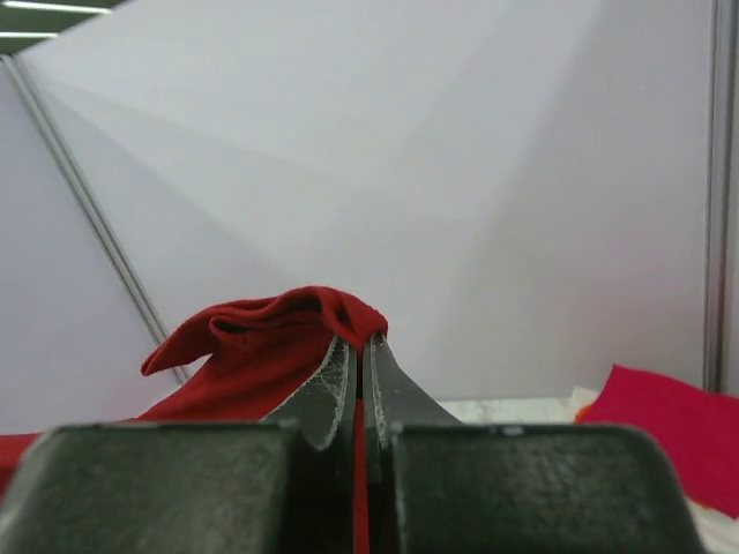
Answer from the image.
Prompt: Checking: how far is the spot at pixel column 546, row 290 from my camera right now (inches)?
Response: approximately 32.7in

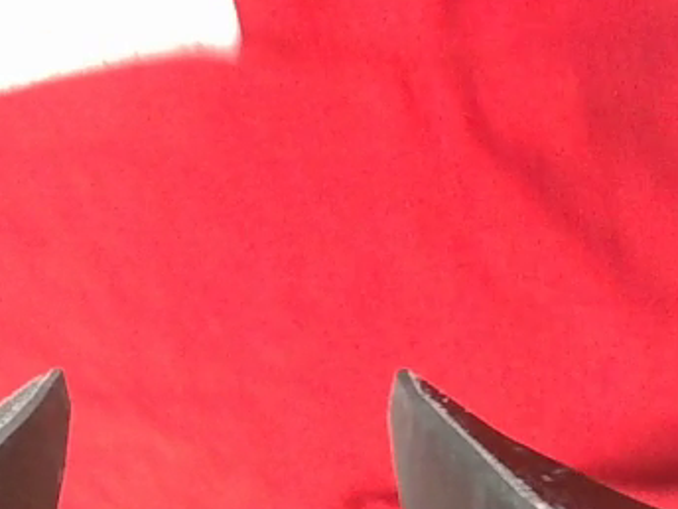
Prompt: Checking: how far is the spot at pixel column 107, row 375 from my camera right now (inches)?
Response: approximately 11.3in

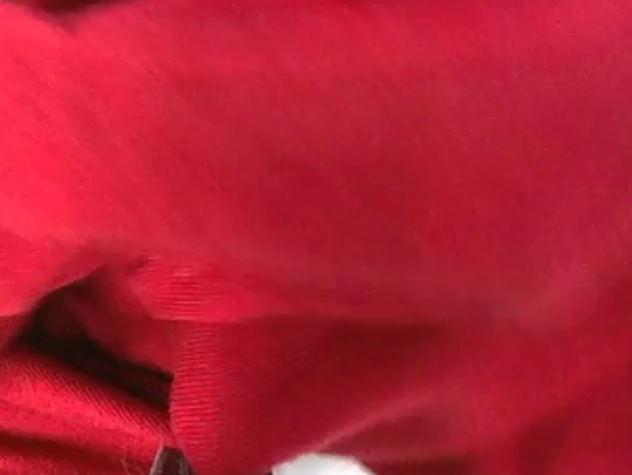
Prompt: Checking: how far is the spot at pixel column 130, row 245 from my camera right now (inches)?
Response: approximately 4.5in

